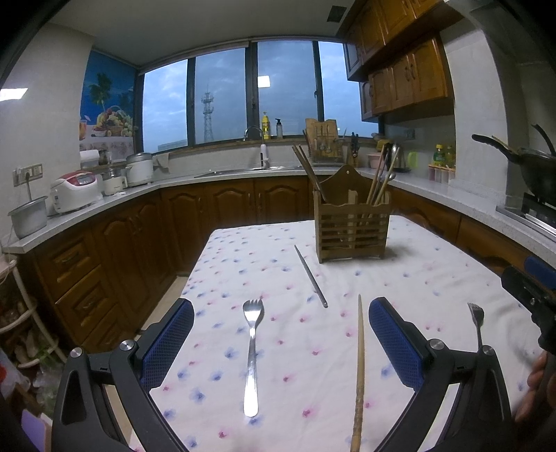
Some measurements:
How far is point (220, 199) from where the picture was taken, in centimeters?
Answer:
Approximately 137.5 cm
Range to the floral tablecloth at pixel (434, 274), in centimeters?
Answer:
Approximately 34.1 cm
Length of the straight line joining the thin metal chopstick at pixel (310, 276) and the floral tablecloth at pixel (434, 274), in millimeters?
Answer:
Approximately 252 mm
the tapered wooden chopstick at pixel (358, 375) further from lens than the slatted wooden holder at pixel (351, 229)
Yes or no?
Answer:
No
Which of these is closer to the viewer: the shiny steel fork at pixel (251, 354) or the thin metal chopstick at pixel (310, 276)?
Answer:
The shiny steel fork
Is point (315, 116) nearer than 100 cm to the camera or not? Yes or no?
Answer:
No
